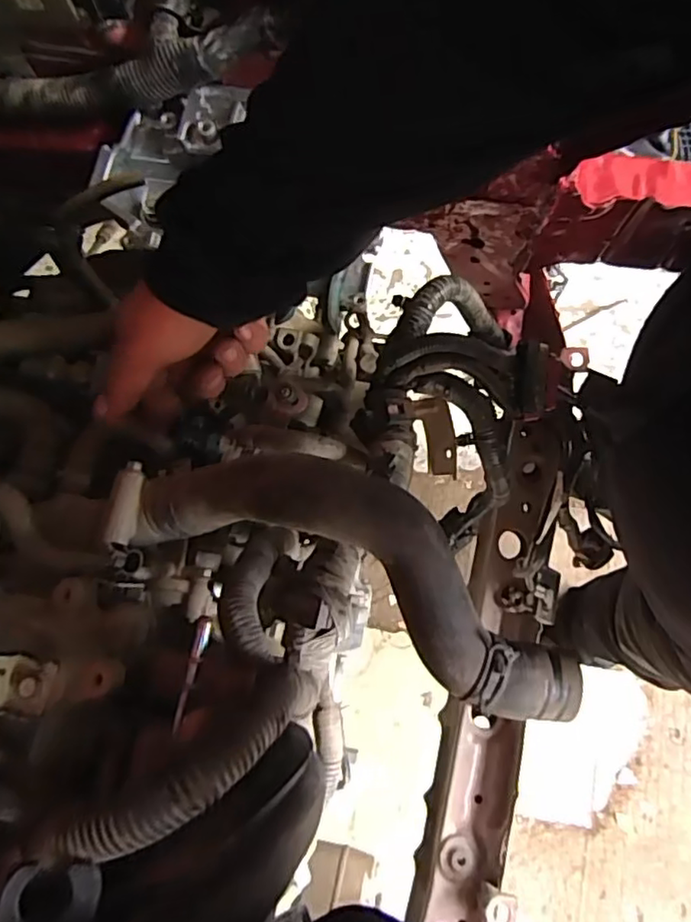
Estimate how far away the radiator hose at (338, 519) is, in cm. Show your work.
Edge pixels: (118, 489), (575, 714)
Actual size ≈ 31.1 cm
Apparent size = √((575 - 118)² + (714 - 489)²) = 509 px
Focal length ≈ 610 px
Depth = focal length × actual size / apparent size = 610 × 31.1 / 509 = 37.3 cm
